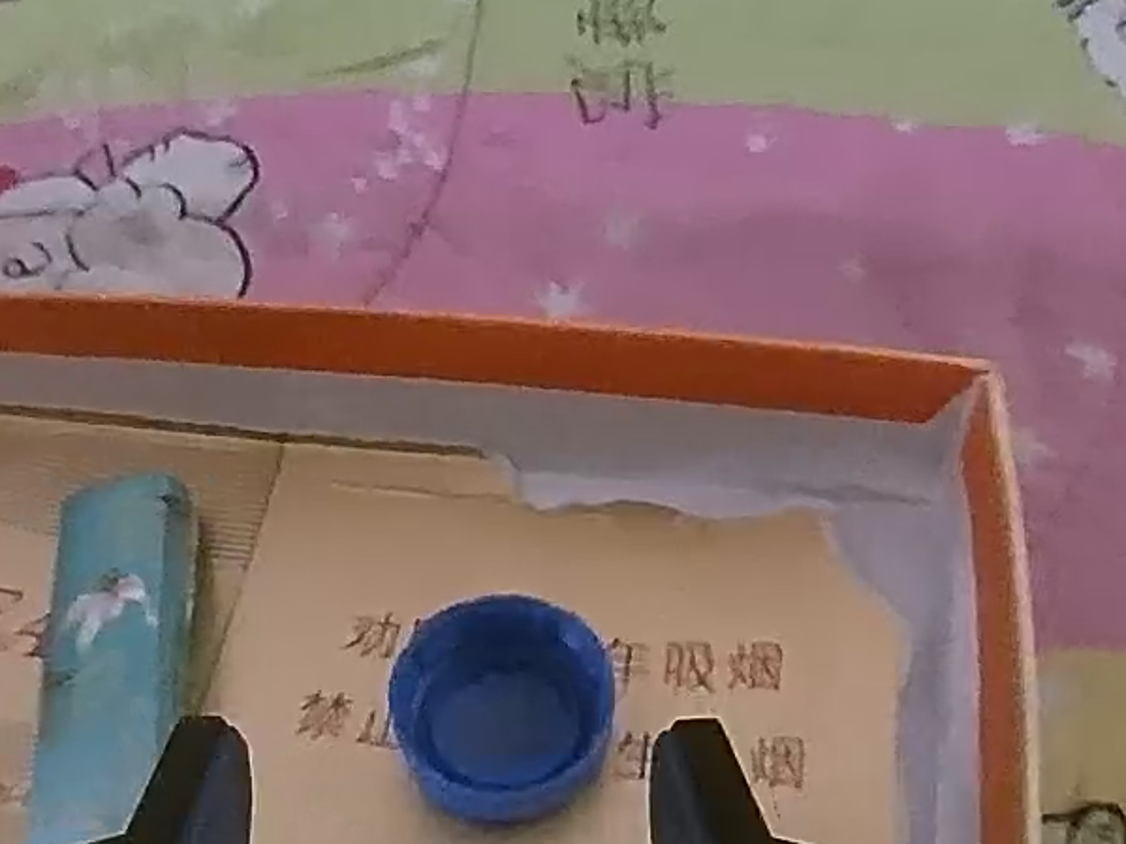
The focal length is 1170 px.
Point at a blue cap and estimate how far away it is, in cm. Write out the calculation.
Location: (504, 683)
Edge pixels: (501, 596), (501, 824)
Size in the image = 824 - 596 = 228 px
True size ~ 3.2 cm
Distance = focal length * true size / size in the image = 1170 * 3.2 / 228 = 16.4 cm
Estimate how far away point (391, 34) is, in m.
0.277
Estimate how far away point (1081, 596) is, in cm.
16.8
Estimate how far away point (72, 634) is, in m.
0.167
